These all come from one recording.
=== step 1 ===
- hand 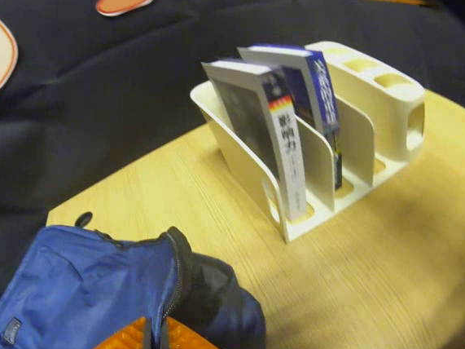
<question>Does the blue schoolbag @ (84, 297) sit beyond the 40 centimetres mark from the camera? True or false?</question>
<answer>False</answer>
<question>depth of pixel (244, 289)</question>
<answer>30 centimetres</answer>
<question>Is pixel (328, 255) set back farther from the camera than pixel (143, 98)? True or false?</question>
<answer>False</answer>
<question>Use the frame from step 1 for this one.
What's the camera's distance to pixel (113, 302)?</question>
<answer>27 centimetres</answer>
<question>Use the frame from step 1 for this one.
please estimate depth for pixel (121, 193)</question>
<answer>60 centimetres</answer>
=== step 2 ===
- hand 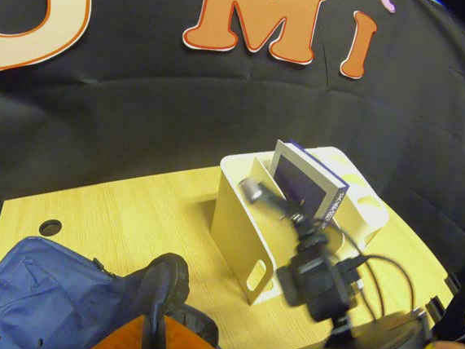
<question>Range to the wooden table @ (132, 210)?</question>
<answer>58 centimetres</answer>
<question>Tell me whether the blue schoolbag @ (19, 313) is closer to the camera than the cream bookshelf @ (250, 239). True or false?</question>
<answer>True</answer>
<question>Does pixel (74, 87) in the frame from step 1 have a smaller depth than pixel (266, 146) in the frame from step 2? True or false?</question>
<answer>True</answer>
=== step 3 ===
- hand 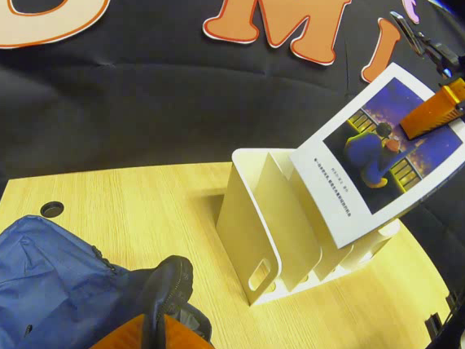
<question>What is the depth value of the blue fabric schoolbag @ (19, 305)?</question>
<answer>20 centimetres</answer>
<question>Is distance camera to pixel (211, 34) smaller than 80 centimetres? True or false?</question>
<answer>True</answer>
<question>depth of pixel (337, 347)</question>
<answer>37 centimetres</answer>
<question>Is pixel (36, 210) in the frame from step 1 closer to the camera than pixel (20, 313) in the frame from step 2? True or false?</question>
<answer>False</answer>
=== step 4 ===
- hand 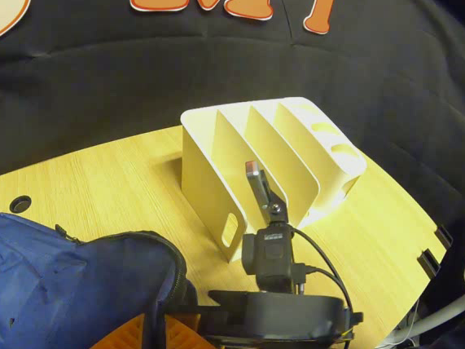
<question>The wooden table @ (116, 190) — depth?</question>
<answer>53 centimetres</answer>
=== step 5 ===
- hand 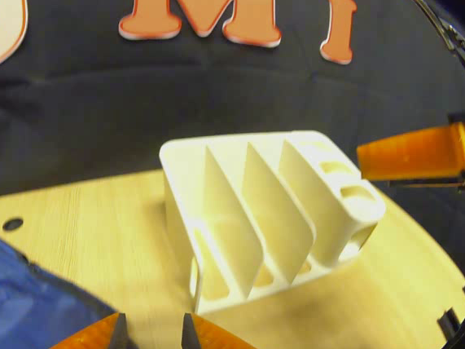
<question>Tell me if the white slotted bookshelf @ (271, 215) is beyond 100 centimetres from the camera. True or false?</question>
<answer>False</answer>
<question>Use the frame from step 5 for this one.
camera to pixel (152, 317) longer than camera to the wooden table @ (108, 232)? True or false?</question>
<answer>False</answer>
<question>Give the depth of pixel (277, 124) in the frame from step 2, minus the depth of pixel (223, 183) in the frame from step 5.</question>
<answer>33 centimetres</answer>
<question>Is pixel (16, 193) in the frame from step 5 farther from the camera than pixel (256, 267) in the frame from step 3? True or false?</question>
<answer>True</answer>
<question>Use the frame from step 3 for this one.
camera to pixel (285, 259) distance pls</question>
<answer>47 centimetres</answer>
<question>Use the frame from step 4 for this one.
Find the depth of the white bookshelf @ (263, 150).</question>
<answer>56 centimetres</answer>
